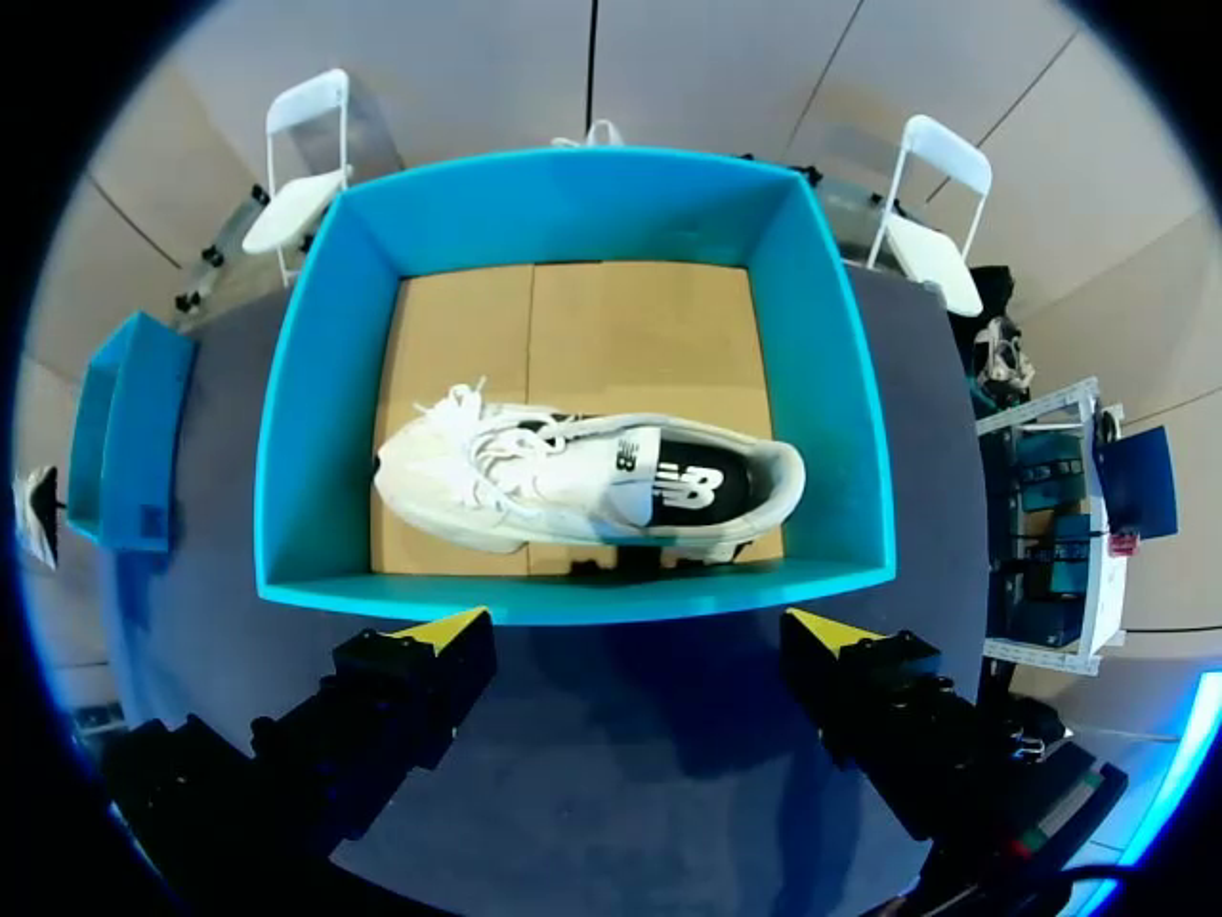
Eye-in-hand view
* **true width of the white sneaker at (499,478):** 7 cm
